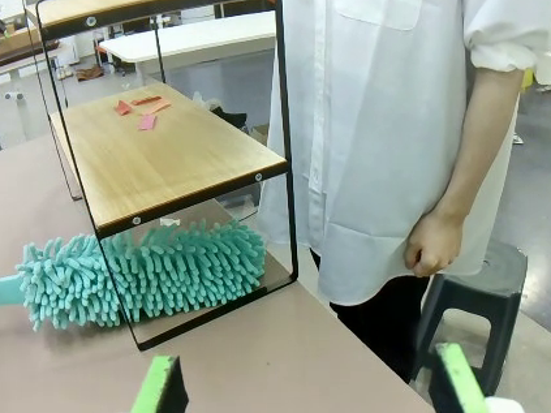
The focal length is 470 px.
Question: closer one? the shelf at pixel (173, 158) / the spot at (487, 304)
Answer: shelf at pixel (173, 158)

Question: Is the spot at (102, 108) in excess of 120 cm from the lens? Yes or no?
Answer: no

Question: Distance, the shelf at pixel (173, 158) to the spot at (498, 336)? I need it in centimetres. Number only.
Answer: 106.3

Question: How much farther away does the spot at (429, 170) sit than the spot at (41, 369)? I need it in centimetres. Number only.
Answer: 16.6

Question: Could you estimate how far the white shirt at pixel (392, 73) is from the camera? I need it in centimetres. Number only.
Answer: 58.4

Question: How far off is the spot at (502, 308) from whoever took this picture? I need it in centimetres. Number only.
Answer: 112.0

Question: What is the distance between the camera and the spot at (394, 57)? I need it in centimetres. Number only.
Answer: 57.3

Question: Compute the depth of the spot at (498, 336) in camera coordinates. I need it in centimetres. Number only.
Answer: 116.5

